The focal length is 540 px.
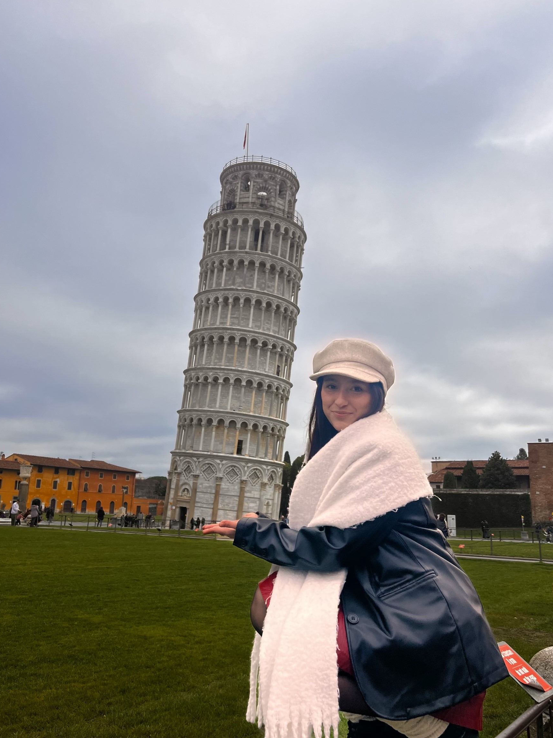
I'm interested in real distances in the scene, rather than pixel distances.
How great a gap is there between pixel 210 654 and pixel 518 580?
12.3m

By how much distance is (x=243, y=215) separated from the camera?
6074 cm

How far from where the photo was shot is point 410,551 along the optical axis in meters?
2.45

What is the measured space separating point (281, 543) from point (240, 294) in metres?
57.1

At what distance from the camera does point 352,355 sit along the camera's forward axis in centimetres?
306

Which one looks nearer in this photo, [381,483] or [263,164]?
[381,483]

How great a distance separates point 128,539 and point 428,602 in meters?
31.0

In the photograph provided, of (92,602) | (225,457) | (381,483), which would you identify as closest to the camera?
(381,483)

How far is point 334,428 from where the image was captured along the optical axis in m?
3.31

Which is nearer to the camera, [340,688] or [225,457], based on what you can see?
[340,688]

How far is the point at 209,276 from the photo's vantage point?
61579 millimetres

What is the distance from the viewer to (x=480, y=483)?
68202 millimetres

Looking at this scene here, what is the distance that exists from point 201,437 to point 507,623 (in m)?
48.7

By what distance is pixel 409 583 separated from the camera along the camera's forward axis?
2.31 metres

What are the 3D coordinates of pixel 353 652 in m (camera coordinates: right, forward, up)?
(0.31, 2.17, -1.13)

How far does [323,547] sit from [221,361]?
185ft

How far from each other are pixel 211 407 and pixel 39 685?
5121cm

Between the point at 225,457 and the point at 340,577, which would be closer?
the point at 340,577

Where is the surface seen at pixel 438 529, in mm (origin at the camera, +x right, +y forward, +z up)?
(825, 2779, -817)

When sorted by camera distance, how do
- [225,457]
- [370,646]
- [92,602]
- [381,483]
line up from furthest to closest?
[225,457] > [92,602] > [381,483] > [370,646]

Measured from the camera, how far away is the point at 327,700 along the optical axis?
7.07ft

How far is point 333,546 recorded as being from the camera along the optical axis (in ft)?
7.84

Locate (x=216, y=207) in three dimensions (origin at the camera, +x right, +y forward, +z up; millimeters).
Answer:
(-7148, 64899, 19339)
